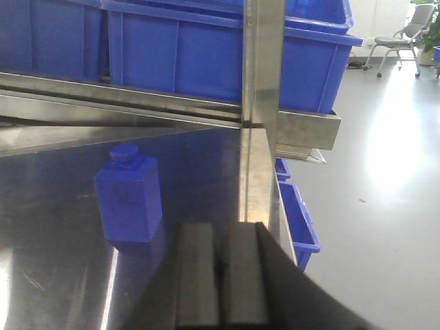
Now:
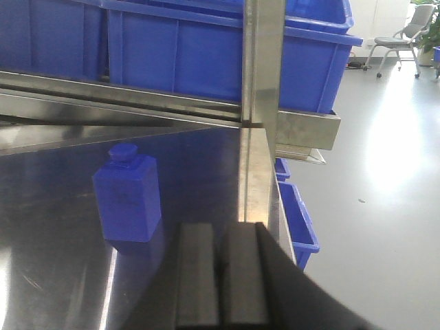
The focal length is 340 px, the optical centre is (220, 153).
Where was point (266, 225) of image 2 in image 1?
[266, 225]
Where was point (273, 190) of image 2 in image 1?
[274, 190]
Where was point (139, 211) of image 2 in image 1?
[140, 211]
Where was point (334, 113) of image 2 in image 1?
[334, 113]
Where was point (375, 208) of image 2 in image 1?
[375, 208]
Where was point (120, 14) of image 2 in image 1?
[121, 15]
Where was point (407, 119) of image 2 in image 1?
[407, 119]
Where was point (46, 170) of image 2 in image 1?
[47, 171]
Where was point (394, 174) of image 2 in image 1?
[395, 174]
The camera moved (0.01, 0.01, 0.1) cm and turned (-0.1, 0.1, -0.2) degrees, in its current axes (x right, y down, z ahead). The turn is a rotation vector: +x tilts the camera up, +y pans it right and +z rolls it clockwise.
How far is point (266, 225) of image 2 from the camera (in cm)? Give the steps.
Match in image 1: (266, 225)
Lens distortion: small
Corrected for the turn = (266, 225) rotated by (0.1, -0.1, 0.2) degrees = (265, 225)
Disparity in x = 265 - 266 = -1 px, too small to triangulate
Estimated depth: about 34.3 cm
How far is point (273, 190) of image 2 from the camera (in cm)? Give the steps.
Match in image 1: (274, 190)
Lens distortion: small
Corrected for the turn = (274, 190) rotated by (0.1, -0.1, 0.2) degrees = (273, 190)
Disparity in x = 273 - 273 = 0 px, too small to triangulate
Estimated depth: about 40.3 cm
